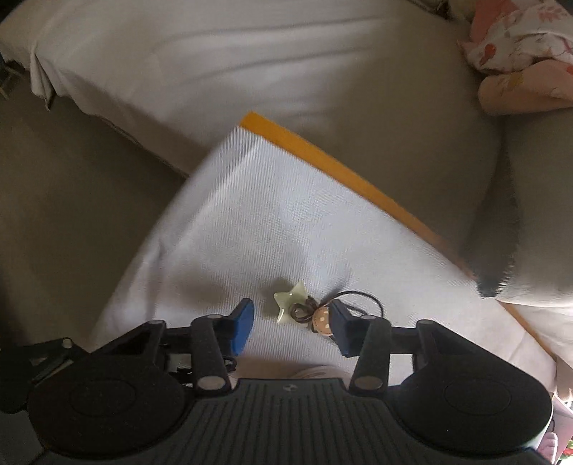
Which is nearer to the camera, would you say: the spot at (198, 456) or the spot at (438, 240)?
the spot at (198, 456)
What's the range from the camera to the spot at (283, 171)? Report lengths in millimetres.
approximately 196 millimetres
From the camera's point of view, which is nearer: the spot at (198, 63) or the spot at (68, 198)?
the spot at (198, 63)
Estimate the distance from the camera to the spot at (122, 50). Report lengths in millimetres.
approximately 284 millimetres
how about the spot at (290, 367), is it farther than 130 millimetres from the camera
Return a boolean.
true
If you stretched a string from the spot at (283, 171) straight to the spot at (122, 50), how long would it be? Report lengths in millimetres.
approximately 385 millimetres
